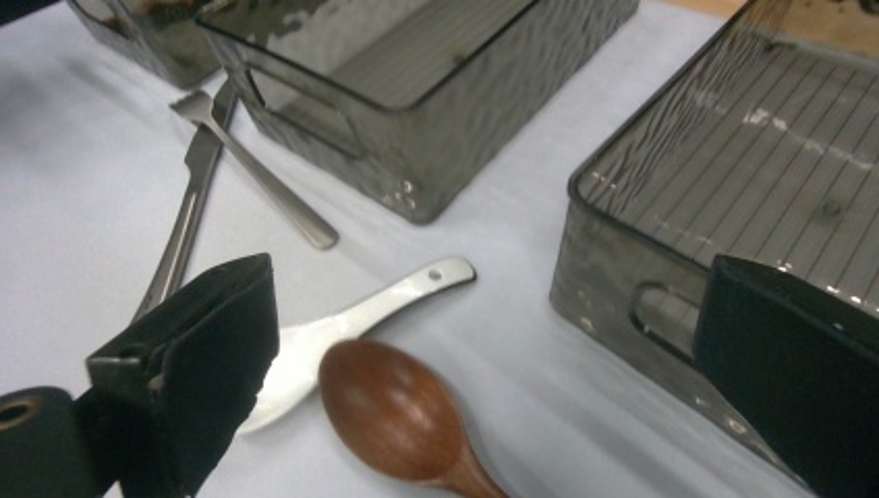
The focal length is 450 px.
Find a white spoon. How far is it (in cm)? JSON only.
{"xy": [361, 320], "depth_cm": 19.6}
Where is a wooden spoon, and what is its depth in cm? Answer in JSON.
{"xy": [401, 422], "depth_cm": 16.6}
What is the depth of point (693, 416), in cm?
17.2
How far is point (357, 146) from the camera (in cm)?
21.6
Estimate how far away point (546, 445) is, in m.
0.172
